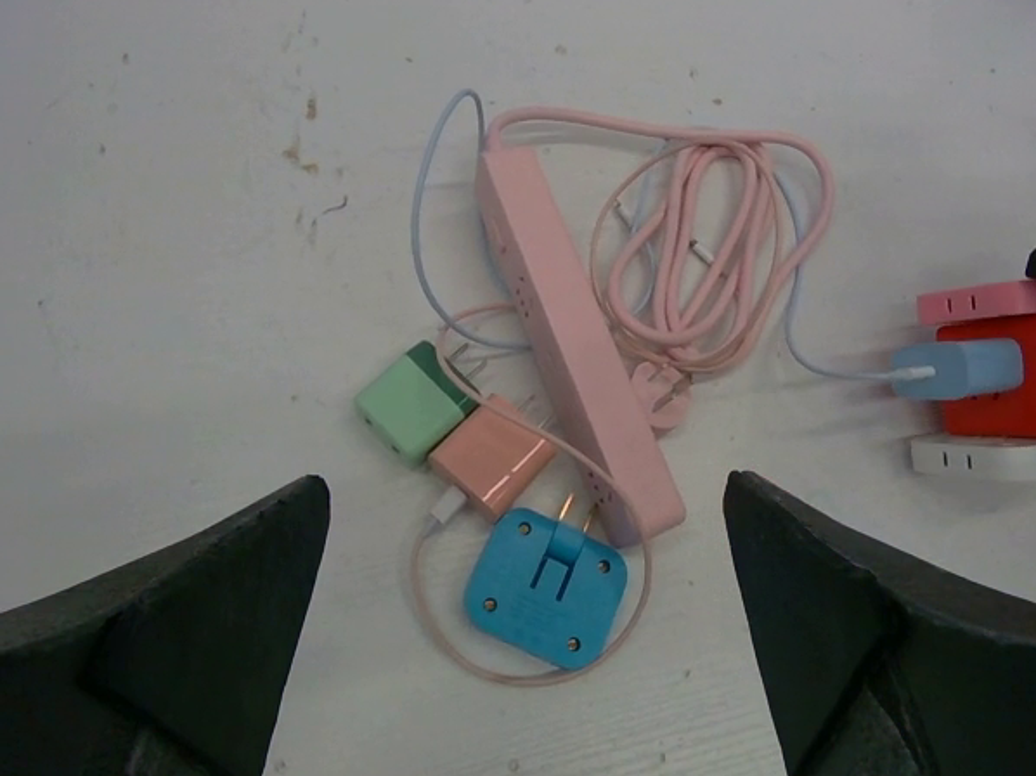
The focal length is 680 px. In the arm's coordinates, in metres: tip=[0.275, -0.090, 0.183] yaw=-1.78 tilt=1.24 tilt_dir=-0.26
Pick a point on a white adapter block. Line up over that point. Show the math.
White adapter block: at (988, 459)
Where the gripper would land: (478, 567)
Offset right in the image ≈ 0.240 m
Offset up in the image ≈ 0.051 m
Image right, in the arm's axes = (cos(yaw), sin(yaw)) = (cos(-1.78), sin(-1.78)) = (-0.208, -0.978)
Image up, in the arm's axes = (-sin(yaw), cos(yaw)) = (0.978, -0.208)
Move = offset right × image right + offset up × image up = 0.240 × (-0.208, -0.978) + 0.051 × (0.978, -0.208) = (0.000, -0.245) m
Goal = tip + move = (0.275, -0.090) + (0.000, -0.245) = (0.275, -0.335) m
Distance to move = √(0.000² + (-0.245)²) = 0.245 m
Lined up already (within 0.02 m)? 0.245 ≥ 0.02, so no
